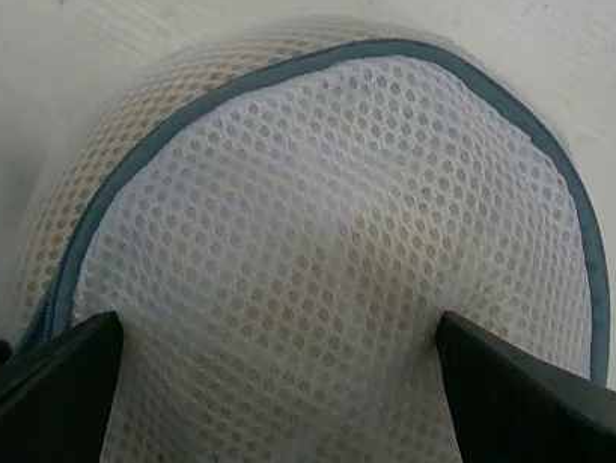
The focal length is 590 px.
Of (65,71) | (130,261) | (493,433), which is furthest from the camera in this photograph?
(65,71)

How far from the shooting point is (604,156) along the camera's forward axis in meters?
0.225

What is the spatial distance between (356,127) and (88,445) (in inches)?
3.84

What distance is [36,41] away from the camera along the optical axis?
0.697 ft

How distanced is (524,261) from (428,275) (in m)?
0.030

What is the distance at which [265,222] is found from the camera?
14.5cm

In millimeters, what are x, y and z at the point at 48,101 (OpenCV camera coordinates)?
(-96, -48, 214)

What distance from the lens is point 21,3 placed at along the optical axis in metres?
0.211

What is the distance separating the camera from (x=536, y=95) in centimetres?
22.2

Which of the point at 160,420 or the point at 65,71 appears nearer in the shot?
the point at 160,420

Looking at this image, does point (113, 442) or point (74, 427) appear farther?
point (113, 442)

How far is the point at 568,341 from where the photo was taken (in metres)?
0.170

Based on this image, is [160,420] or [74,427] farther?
[160,420]

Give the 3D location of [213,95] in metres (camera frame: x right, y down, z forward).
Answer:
(-0.024, -0.034, 0.149)

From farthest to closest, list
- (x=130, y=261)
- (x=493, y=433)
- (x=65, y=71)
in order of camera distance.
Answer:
(x=65, y=71), (x=130, y=261), (x=493, y=433)

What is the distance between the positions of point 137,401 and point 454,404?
7.7 cm

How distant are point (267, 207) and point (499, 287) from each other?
6.5cm

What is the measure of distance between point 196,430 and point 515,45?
173 millimetres

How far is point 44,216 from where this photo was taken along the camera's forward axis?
0.152 m

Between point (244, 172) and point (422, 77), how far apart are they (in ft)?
0.175

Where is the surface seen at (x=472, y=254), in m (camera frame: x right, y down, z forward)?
(0.042, 0.006, 0.155)

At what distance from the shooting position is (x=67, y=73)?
0.214 metres

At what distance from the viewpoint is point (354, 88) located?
15.3 centimetres
